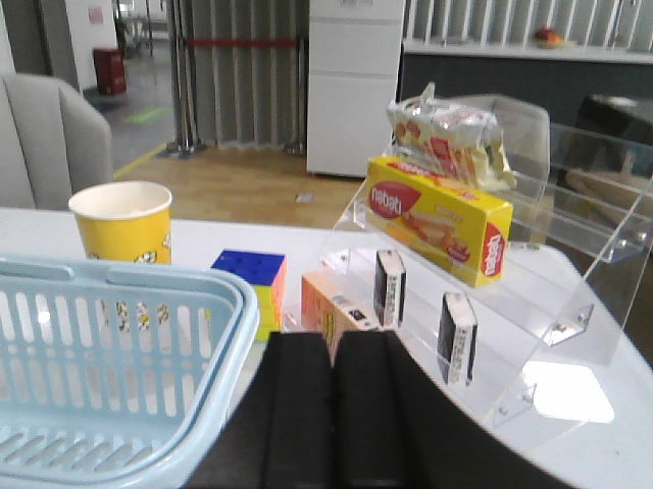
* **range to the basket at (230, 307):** 16.8 in.
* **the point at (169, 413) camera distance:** 19.6 in.
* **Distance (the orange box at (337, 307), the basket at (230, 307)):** 7.0 in.
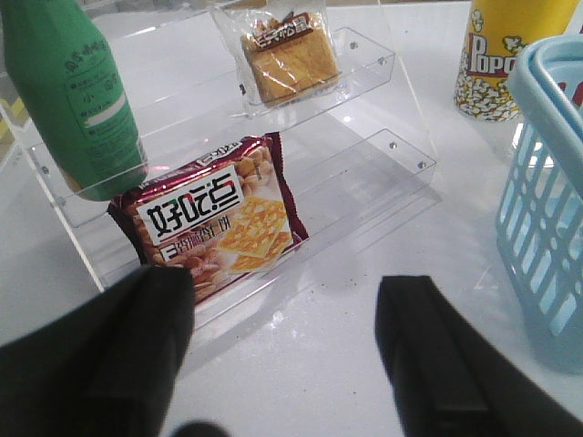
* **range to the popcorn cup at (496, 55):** 20.2 in.
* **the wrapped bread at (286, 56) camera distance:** 16.0 in.
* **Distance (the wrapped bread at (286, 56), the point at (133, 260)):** 9.7 in.
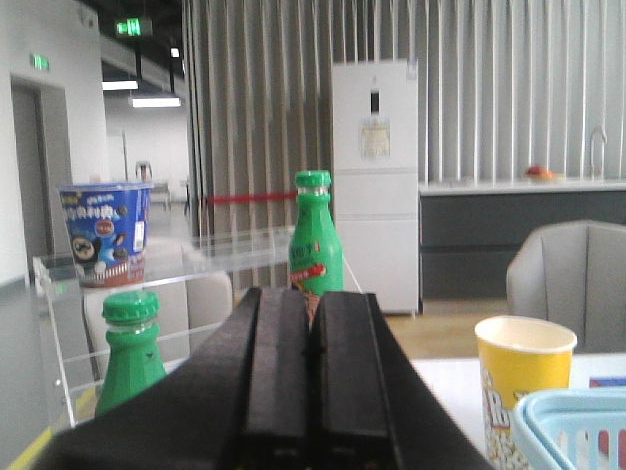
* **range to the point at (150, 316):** 15.6 in.
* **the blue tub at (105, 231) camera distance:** 19.8 in.
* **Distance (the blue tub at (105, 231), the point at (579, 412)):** 19.2 in.
